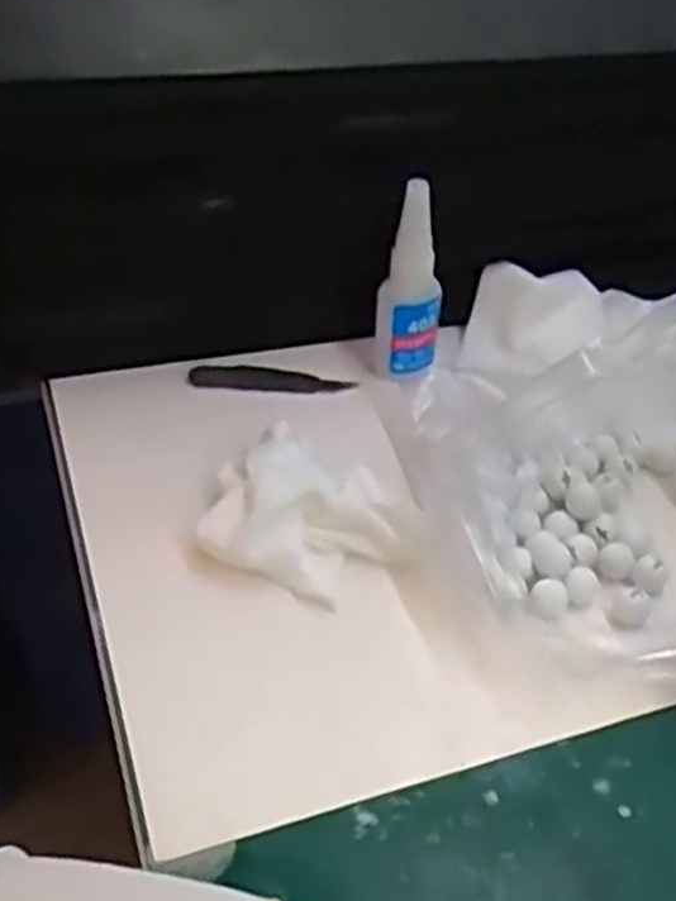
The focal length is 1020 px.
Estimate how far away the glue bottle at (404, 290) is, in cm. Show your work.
Edges: (417, 177), (403, 378)
True span ≈ 10.3 cm
Span in pixels = √((417 − 403)² + (378 − 177)²) = 201 px
Distance = focal length × true span ÷ span in pixels = 1020 × 10.3 ÷ 201 = 52.3 cm
